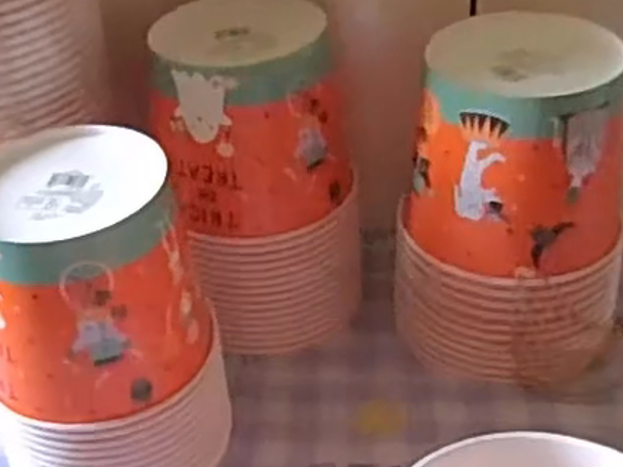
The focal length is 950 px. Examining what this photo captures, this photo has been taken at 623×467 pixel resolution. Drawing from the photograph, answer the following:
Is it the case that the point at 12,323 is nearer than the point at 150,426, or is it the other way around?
the point at 12,323

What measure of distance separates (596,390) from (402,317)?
0.152 m

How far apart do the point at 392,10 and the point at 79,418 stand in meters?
0.757

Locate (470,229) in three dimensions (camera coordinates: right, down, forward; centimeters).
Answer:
(10.9, -0.3, 66.4)

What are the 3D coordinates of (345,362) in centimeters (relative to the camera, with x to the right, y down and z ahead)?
(2.6, 10.3, 75.4)

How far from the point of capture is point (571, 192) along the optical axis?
2.091ft

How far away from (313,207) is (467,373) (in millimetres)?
173

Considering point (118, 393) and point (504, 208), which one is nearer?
point (118, 393)

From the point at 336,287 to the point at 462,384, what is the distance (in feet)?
0.416

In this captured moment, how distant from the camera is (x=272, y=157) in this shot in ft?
2.236

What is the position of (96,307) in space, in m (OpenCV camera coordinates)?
(-0.125, 0.043, 0.542)

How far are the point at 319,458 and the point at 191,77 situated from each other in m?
0.283

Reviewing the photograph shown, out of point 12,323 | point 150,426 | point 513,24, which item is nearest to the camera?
point 12,323

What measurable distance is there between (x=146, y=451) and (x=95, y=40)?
29.4 cm

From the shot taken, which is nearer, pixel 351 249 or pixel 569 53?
pixel 569 53

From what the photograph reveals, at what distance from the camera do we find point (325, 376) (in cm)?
74.2

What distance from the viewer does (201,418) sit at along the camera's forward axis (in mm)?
646

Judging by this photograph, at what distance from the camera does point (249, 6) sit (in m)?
0.704

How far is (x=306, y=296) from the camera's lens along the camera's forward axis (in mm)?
757

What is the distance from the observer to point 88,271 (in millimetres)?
539

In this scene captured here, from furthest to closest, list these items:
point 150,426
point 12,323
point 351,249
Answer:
point 351,249, point 150,426, point 12,323

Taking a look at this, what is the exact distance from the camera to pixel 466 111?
628 millimetres

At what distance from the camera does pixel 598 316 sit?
0.727m
